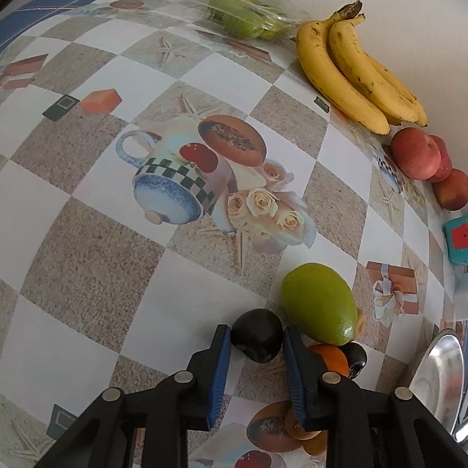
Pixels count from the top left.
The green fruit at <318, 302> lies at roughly 12.4 cm from the camera.
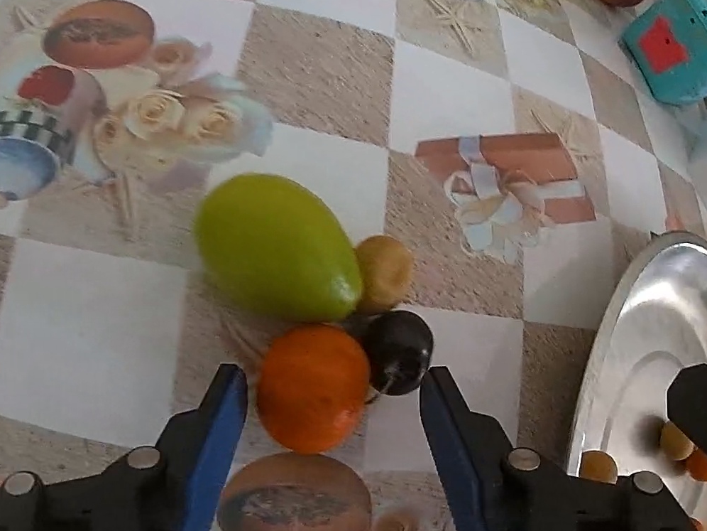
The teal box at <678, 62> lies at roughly 22.1 cm from the camera.
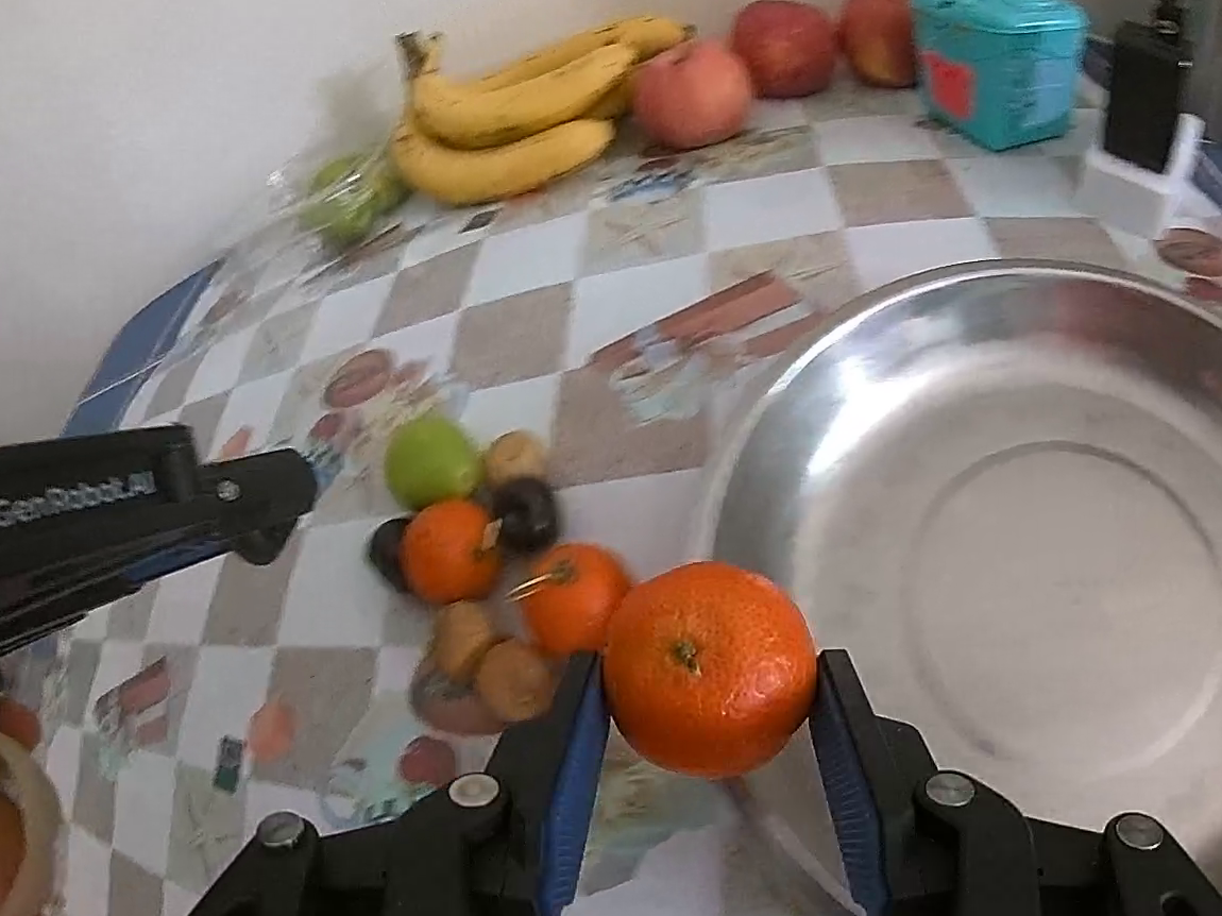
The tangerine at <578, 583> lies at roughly 18.6 cm from the camera.
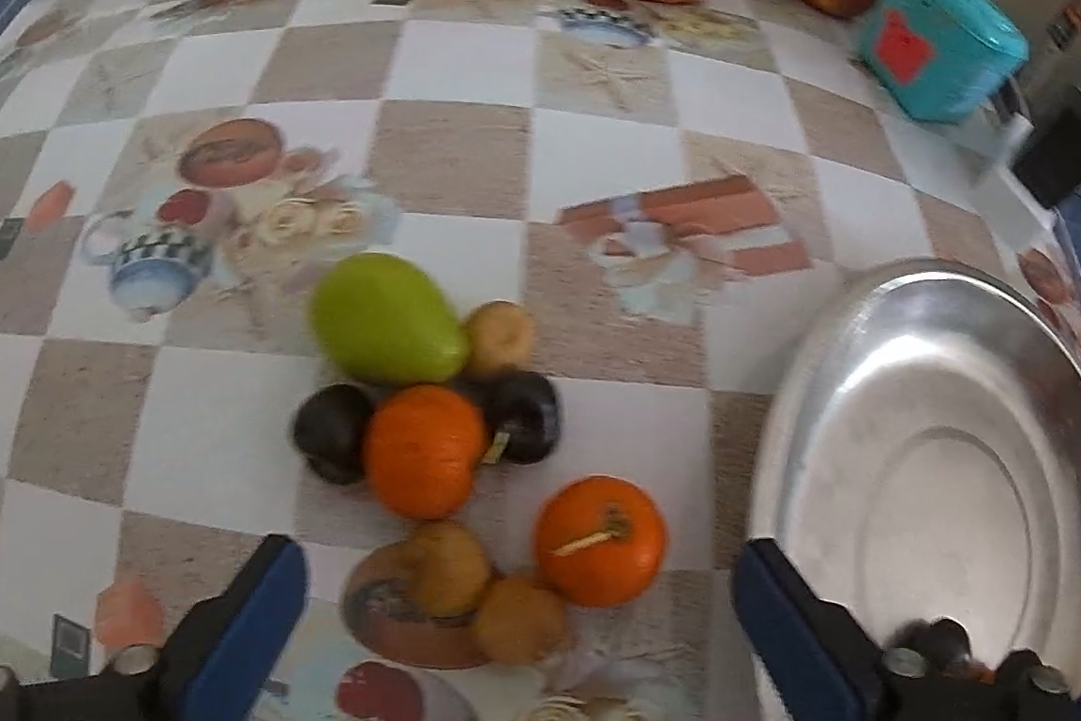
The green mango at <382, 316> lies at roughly 15.9 cm from the camera.
